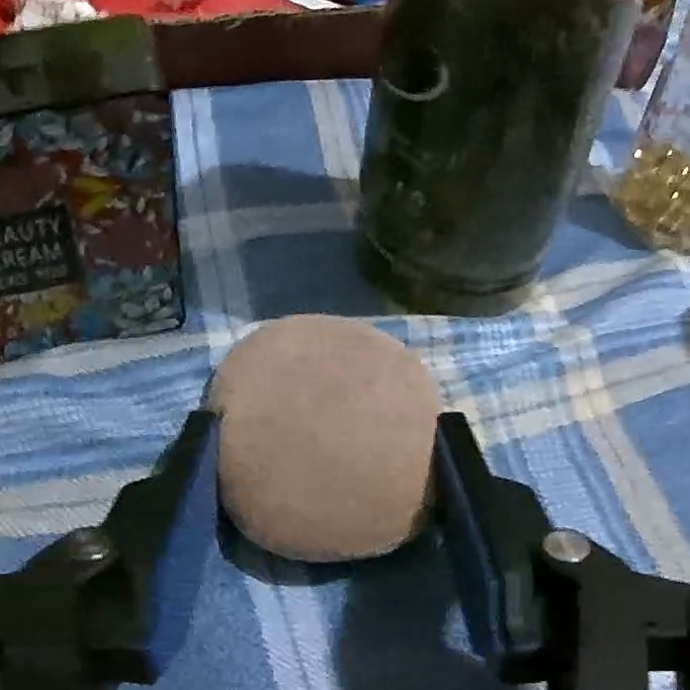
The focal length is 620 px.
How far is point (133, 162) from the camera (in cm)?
11.3
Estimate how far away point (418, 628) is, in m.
0.10
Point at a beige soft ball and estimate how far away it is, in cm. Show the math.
Location: (326, 408)
Edge pixels: (220, 438), (432, 438)
Size in pixels = 432 - 220 = 212 px
True size: about 3.9 cm
Depth = focal length * true size / size in pixels = 620 * 3.9 / 212 = 11.4 cm
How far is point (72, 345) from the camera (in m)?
0.14
